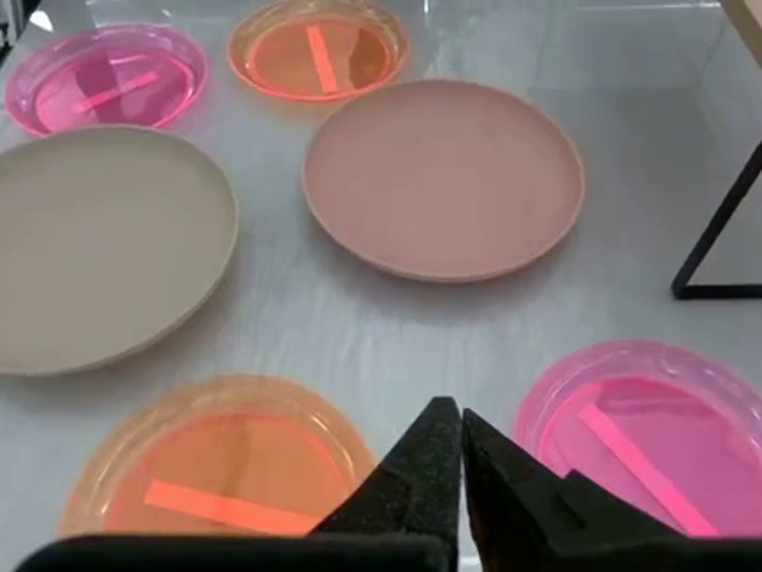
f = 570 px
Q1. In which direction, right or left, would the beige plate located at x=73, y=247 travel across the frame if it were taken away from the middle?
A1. left

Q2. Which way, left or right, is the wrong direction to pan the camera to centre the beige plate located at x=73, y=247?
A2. right

